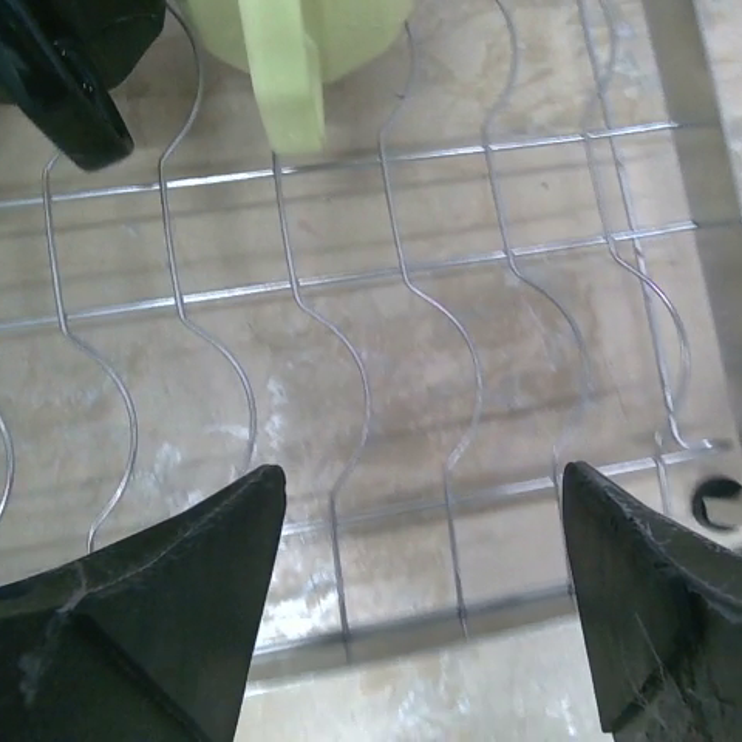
Is the black mug at (51, 57) at a distance of less than 80 millimeters from the tips of the gripper fingers?
No
